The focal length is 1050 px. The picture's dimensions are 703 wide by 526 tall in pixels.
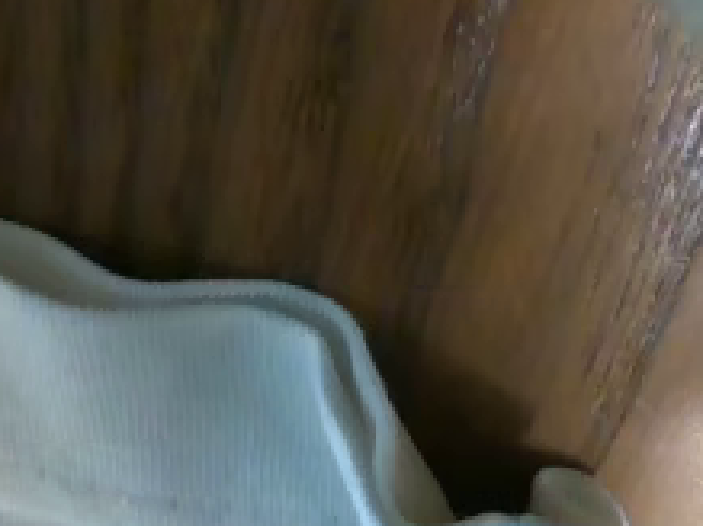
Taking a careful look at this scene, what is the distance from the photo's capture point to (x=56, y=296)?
8.2cm

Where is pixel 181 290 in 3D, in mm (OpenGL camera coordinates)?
(-12, -2, -82)

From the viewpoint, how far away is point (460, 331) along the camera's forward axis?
0.265 ft

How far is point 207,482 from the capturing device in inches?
3.45

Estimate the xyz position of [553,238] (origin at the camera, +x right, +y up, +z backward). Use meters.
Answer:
(0.015, 0.002, -0.076)

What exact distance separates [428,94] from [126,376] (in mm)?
33

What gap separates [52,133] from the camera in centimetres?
7.9

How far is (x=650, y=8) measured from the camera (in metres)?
0.068

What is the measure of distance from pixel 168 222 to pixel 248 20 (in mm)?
17

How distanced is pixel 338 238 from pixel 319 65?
1.3 centimetres

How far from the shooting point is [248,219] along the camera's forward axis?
0.080 meters

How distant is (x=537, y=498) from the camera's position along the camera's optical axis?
85 millimetres

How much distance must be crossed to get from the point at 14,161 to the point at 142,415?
2.2 cm

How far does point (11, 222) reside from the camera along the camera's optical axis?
0.083 m

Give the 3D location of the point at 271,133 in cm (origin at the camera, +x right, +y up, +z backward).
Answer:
(-0.5, 0.9, -7.6)

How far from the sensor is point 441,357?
8.2 centimetres
